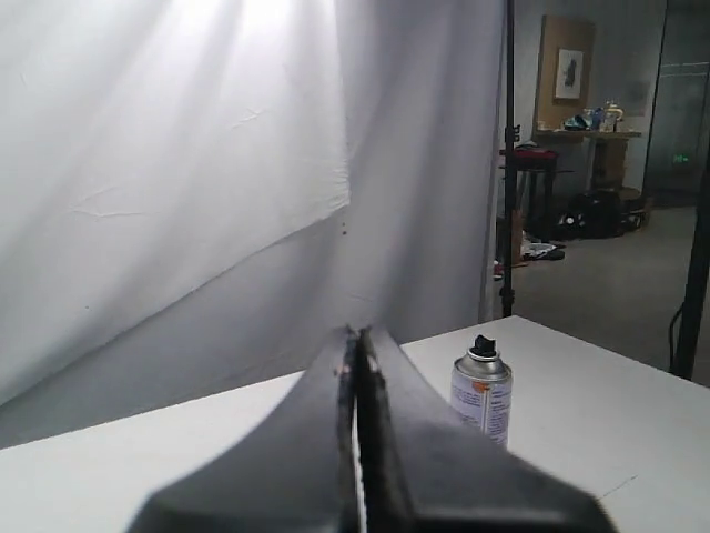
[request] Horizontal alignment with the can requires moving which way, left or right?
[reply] Right.
